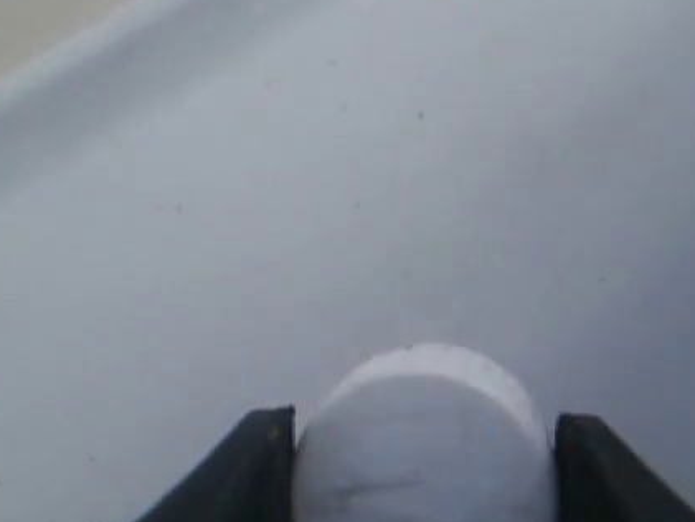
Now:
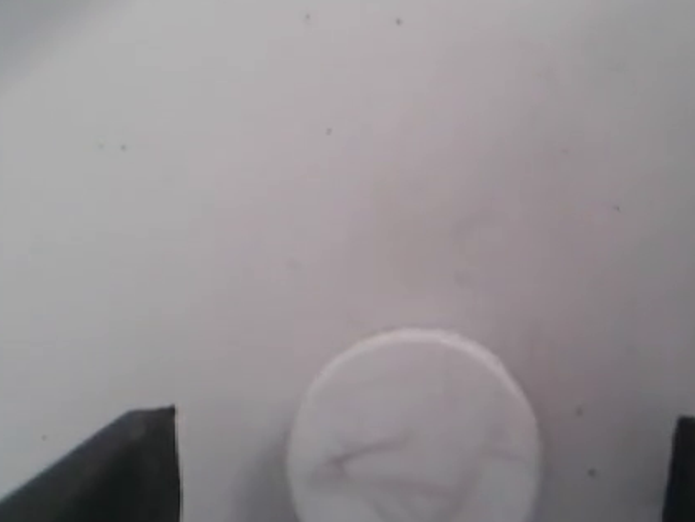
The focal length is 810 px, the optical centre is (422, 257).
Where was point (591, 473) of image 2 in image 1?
out of view
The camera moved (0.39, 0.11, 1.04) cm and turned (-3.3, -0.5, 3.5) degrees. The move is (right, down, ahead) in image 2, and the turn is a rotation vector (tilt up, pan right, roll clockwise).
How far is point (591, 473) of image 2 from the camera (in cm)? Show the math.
In image 1: out of view, so can't triangulate
Depth by eye ≈ 14.0 cm
